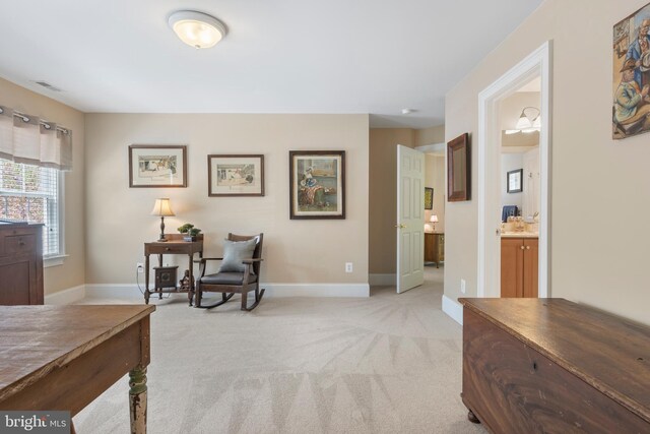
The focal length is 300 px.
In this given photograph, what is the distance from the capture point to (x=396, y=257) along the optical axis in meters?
4.41

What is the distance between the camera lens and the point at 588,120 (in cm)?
155

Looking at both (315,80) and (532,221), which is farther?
(532,221)

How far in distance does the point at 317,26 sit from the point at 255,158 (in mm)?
2114

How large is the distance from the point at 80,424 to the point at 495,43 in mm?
3617

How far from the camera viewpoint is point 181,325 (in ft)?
9.66

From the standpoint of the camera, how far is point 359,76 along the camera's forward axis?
289cm

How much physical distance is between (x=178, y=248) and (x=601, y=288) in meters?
3.72

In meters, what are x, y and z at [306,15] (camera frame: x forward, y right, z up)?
(1.99, -0.12, 1.32)

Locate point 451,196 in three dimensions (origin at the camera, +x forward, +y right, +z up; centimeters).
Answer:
(319, 133, 21)

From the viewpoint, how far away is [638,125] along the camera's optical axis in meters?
1.28

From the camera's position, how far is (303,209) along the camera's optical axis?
399 cm

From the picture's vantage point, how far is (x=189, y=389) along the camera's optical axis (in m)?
1.89

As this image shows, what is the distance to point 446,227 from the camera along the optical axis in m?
3.36

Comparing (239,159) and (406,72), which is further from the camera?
(239,159)

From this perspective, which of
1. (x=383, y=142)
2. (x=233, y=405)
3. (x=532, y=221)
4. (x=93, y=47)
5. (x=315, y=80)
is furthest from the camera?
(x=383, y=142)

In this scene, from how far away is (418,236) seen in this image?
4457mm

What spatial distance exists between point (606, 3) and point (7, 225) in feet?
13.5

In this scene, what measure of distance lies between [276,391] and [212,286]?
5.72ft

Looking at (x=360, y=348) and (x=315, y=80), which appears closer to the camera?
(x=360, y=348)

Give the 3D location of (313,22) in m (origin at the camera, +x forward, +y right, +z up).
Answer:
(2.07, -0.08, 1.32)

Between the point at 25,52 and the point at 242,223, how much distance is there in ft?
8.12

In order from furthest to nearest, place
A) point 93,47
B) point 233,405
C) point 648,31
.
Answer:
point 93,47 > point 233,405 > point 648,31
